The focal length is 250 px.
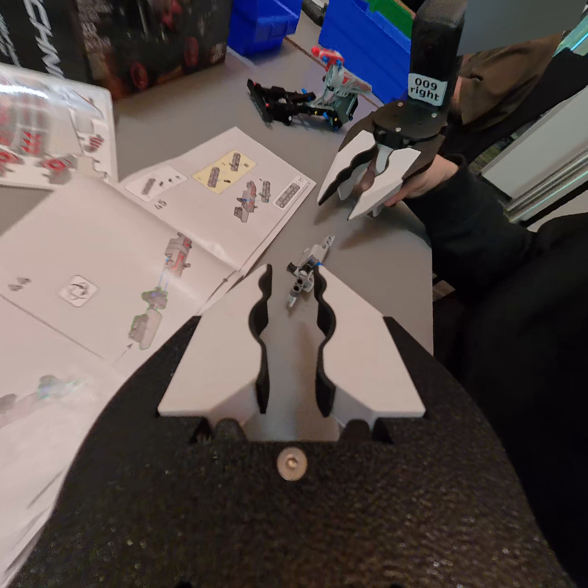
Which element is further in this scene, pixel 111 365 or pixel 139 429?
pixel 111 365

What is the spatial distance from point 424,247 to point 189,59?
1.348ft

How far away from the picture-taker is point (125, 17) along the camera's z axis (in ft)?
0.717

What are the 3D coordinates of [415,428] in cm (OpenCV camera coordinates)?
(3.0, 3.3, 6.0)

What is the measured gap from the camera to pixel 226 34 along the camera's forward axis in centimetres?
36.0

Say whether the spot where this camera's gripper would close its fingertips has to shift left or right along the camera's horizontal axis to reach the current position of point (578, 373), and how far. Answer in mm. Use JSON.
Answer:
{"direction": "right", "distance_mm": 260}

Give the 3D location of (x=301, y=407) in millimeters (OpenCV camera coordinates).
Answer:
(6, 85, 184)

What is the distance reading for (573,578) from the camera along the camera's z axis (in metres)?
0.167

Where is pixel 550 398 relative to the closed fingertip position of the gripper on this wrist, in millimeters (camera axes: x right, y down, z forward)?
(235, 110, 73)

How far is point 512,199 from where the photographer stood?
3422 millimetres

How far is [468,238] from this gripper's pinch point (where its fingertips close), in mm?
340

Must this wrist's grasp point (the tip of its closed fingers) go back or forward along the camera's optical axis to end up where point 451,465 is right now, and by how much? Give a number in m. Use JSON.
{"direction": "back", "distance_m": 0.099}

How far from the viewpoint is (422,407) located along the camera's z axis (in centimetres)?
6.5

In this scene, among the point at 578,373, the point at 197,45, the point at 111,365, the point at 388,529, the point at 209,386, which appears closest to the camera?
the point at 388,529

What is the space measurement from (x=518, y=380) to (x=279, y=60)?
0.657m

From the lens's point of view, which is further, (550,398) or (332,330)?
(550,398)

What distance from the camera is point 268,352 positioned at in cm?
19.4

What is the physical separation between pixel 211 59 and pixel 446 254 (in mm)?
456

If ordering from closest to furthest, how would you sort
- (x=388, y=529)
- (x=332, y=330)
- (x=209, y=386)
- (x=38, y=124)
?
1. (x=388, y=529)
2. (x=209, y=386)
3. (x=332, y=330)
4. (x=38, y=124)

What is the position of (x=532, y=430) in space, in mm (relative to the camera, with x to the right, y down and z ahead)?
(212, 121, 220)

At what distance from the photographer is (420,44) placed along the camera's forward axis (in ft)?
0.717

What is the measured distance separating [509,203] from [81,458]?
4.592 meters

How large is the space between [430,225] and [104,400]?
432mm

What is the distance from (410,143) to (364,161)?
0.050m

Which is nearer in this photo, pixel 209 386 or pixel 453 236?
pixel 209 386

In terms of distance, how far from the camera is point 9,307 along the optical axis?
0.460 feet

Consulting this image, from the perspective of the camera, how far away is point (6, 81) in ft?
0.645
